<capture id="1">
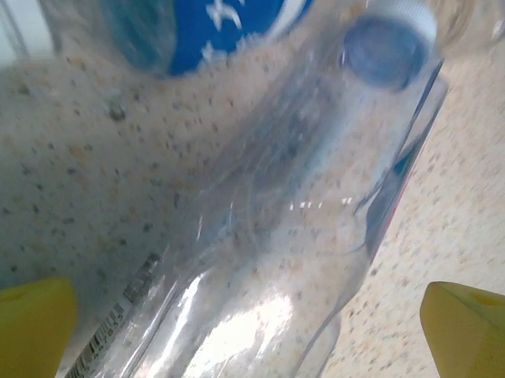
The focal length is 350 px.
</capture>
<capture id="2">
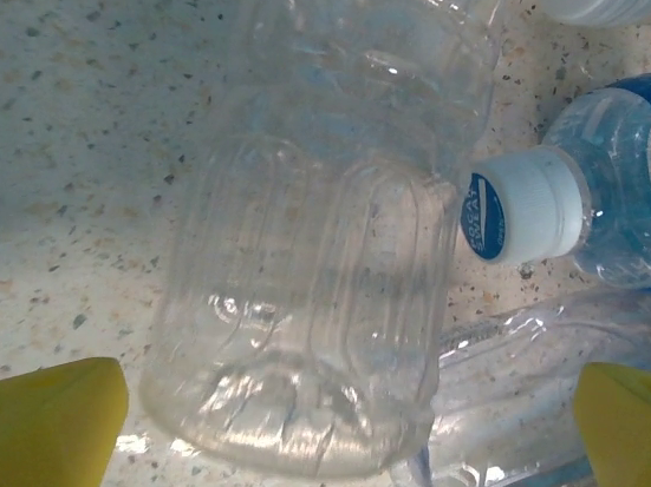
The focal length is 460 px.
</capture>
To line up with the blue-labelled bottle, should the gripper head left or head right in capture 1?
left
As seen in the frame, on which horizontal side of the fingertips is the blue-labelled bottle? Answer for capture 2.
right
